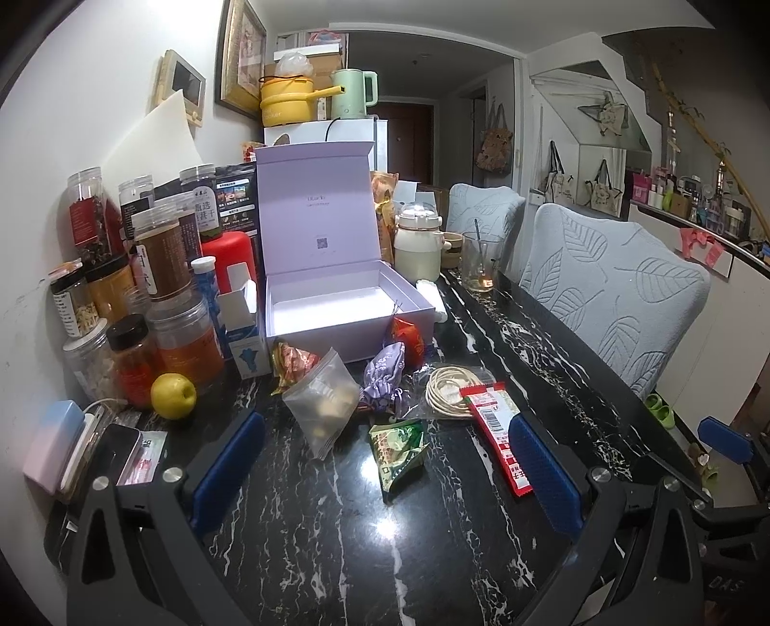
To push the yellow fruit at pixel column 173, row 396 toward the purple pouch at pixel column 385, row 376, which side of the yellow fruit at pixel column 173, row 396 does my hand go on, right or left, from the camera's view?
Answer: Left.
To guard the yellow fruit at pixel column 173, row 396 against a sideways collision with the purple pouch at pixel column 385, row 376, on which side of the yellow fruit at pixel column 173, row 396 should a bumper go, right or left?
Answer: Right.
